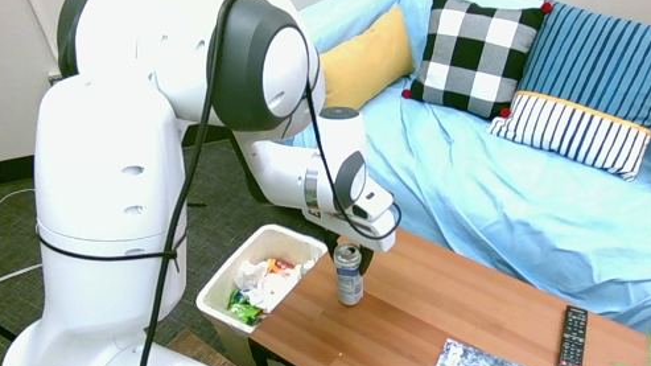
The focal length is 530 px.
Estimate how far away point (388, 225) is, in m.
0.928
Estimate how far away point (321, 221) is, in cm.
101.6
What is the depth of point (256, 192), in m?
0.820
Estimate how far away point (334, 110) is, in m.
0.835
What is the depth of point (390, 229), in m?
0.935
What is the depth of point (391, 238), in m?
0.948
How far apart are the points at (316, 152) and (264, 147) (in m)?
0.085
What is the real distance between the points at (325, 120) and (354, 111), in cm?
5.2
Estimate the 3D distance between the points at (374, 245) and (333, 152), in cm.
22.1
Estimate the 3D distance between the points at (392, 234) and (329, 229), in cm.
14.2
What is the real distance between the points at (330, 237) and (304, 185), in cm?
26.2
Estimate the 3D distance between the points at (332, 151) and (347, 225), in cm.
20.4
